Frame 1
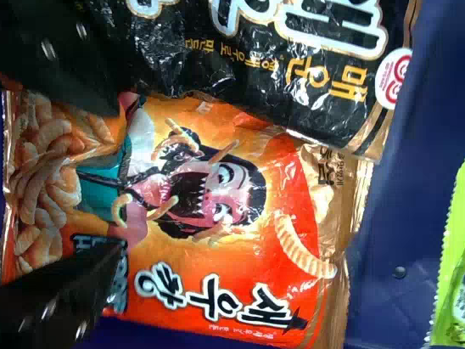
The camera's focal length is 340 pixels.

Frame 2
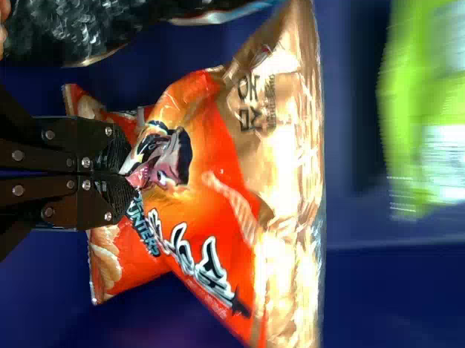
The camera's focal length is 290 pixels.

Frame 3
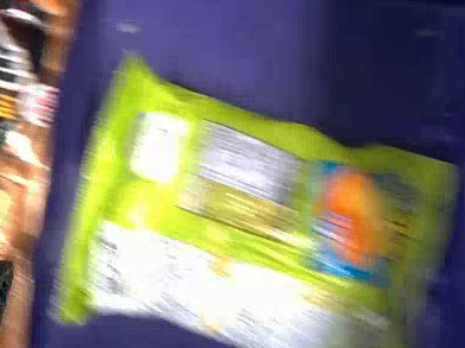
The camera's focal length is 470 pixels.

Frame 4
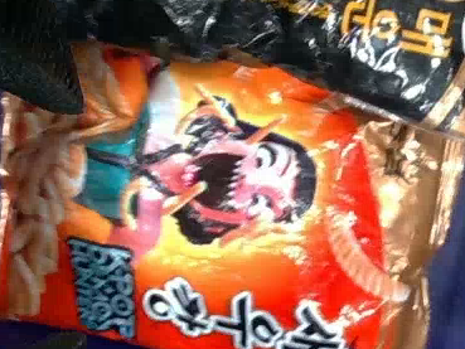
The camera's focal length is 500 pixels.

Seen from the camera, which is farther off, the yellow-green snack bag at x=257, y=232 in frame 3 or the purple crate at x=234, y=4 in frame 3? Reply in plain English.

Farther: the purple crate

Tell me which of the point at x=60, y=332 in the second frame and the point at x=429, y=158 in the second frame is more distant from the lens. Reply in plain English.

Looks like the point at x=60, y=332 in the second frame.

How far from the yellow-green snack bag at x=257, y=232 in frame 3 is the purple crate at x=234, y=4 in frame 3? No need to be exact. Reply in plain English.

About 175 millimetres, straight-line.

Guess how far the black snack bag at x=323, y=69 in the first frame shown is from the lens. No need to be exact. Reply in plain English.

Roughly 143 millimetres.

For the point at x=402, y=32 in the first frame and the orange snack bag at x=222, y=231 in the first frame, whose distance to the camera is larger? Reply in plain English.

The farther one is the orange snack bag at x=222, y=231 in the first frame.

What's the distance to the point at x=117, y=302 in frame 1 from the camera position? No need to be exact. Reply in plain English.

195 millimetres.

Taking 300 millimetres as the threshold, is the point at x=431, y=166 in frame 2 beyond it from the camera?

nope

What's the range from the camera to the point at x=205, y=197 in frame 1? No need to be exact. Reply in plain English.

It's roughly 171 millimetres from the lens.

